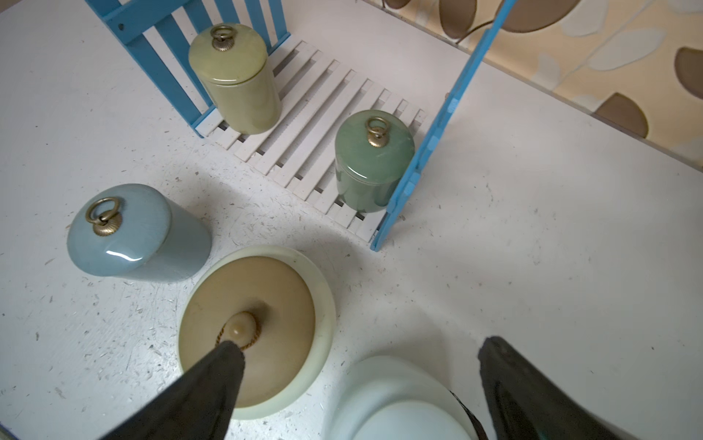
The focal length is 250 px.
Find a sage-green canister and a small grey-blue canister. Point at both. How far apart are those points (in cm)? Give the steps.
Sage-green canister: at (228, 57), depth ≈ 25.4 cm
Small grey-blue canister: at (135, 237), depth ≈ 21.0 cm
Gap across the image ≈ 17.9 cm
Depth gap = 25.4 - 21.0 = 4.4 cm
Total distance = √(gap across the image² + depth gap²) = √(17.9² + 4.4²) = 18.4 cm
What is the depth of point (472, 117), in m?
0.41
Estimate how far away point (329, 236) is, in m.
0.32
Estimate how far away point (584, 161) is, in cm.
39.5
